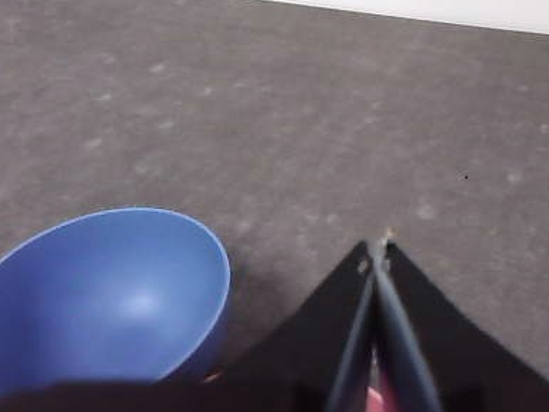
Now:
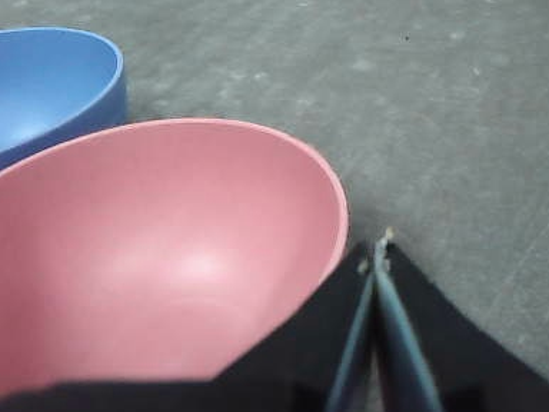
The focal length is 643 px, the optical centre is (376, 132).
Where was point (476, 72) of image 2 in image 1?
[533, 232]
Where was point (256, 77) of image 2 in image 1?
[329, 221]
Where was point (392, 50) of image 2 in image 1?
[453, 194]
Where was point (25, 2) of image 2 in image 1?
[109, 96]
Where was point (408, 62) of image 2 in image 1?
[468, 211]
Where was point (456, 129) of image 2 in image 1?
[515, 309]
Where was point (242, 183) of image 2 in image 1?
out of view
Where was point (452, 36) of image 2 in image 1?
[509, 179]
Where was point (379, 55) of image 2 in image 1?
[441, 199]
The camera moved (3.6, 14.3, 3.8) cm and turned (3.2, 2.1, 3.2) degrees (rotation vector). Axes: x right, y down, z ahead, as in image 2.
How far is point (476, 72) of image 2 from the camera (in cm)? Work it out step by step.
Match in image 1: (533, 232)
Lens distortion: small
Without the rotation = (533, 232) rotated by (-3.2, -2.1, -3.2) degrees = (516, 260)
Disparity in y = 260 - 72 = 188 px
Pixels from centre = 260 - 132 = 128 px
Depth = (focal length * move down - pixels from centre * move ahead) / disparity = (643 * 14.3 - 128 * 3.8) / 188 = (9194.9 - 486.4) / 188 = 8708.5 / 188 = 46.3 cm
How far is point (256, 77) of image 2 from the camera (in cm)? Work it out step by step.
Match in image 1: (329, 221)
Lens distortion: small
Without the rotation = (329, 221) rotated by (-3.2, -2.1, -3.2) degrees = (311, 261)
Disparity in y = 261 - 77 = 184 px
Pixels from centre = 261 - 132 = 129 px
Depth = (focal length * move down - pixels from centre * move ahead) / disparity = (643 * 14.3 - 129 * 3.8) / 184 = (9194.9 - 490.2) / 184 = 8704.7 / 184 = 47.3 cm
